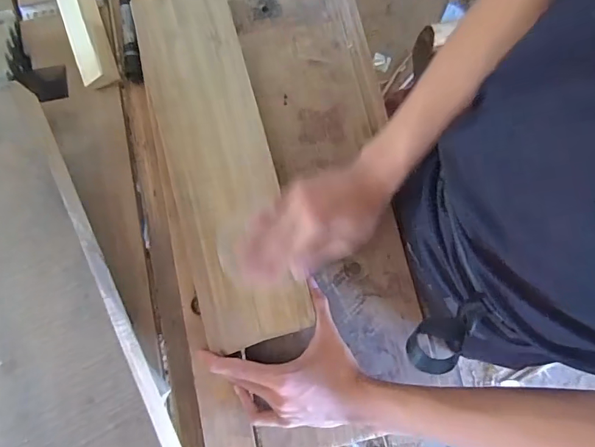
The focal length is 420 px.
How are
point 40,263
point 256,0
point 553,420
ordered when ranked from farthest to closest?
point 256,0
point 40,263
point 553,420

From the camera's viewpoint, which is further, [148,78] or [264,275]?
[148,78]

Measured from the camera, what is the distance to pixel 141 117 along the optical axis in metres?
0.524

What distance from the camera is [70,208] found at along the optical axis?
423mm

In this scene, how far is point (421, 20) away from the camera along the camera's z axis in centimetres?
151.5

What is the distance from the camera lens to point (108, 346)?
40.1cm

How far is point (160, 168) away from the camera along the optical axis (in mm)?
500

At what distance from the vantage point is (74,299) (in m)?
0.403

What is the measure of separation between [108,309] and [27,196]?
0.463 ft

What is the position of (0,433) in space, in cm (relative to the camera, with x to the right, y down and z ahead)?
(-26.7, 18.8, 38.4)

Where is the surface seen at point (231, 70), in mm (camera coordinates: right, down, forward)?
(-76, -178, 480)

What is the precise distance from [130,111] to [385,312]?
0.410 metres

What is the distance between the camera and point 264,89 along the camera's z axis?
516 millimetres

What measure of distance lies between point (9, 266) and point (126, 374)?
15.6cm

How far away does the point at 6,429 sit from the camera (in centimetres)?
38.4

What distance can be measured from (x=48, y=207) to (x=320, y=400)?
331 millimetres

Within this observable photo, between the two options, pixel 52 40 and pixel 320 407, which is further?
pixel 52 40

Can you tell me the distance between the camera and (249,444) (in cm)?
45.9

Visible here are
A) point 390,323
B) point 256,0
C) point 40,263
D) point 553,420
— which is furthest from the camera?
point 256,0

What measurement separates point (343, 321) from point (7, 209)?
36.7 cm

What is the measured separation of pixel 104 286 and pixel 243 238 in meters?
0.145

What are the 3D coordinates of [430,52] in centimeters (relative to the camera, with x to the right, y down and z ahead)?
(28.9, -37.3, 90.1)
